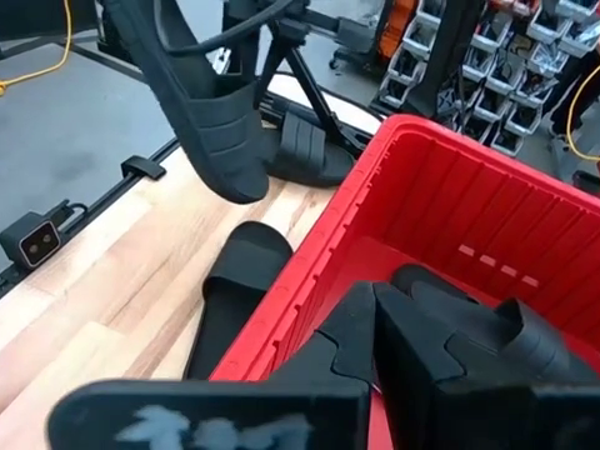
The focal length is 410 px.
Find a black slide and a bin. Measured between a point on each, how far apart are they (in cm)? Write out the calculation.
Black slide: at (255, 255), depth ~ 47.9 cm
Bin: at (441, 205), depth ~ 53.8 cm
Offset in the image plane ~ 24.5 cm
Depth offset = 53.8 - 47.9 = 5.9 cm
Distance = sqrt(offset in the image plane**2 + depth offset**2) = sqrt(24.5**2 + 5.9**2) = 25.2 cm
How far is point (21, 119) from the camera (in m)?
1.781
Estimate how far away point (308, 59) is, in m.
2.743
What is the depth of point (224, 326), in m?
0.441
